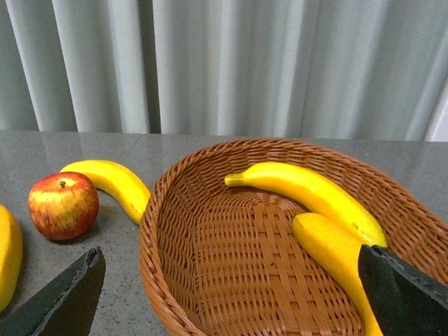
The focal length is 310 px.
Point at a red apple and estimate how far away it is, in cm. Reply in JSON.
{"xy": [64, 203], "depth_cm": 32.4}
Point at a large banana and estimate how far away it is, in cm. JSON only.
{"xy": [300, 183], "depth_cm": 36.9}
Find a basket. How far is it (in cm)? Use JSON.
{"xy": [235, 289], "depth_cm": 27.5}
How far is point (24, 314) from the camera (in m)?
0.069
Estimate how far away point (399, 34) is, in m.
0.548
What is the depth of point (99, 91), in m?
0.632
